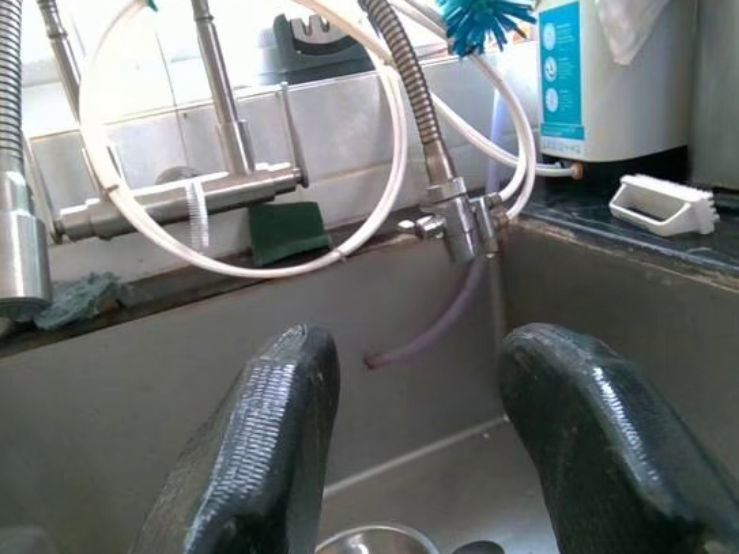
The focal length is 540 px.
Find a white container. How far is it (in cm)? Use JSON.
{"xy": [604, 109], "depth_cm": 40.8}
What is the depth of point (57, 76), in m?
0.372
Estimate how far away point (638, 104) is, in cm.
40.3
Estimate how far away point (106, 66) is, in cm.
37.6
